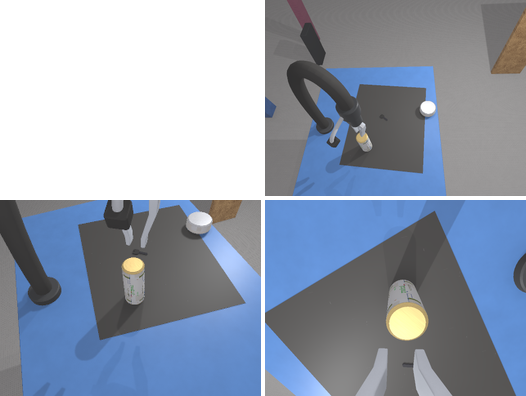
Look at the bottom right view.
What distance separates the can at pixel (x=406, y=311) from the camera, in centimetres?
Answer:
20.3 centimetres
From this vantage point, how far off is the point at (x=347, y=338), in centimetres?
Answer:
36.8 centimetres
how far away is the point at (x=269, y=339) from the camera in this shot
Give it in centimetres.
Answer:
36.8 centimetres
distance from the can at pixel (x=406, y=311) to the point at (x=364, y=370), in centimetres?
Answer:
26.0 centimetres
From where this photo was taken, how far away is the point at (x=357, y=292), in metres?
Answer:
0.335 metres
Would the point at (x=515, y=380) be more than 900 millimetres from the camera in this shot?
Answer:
no
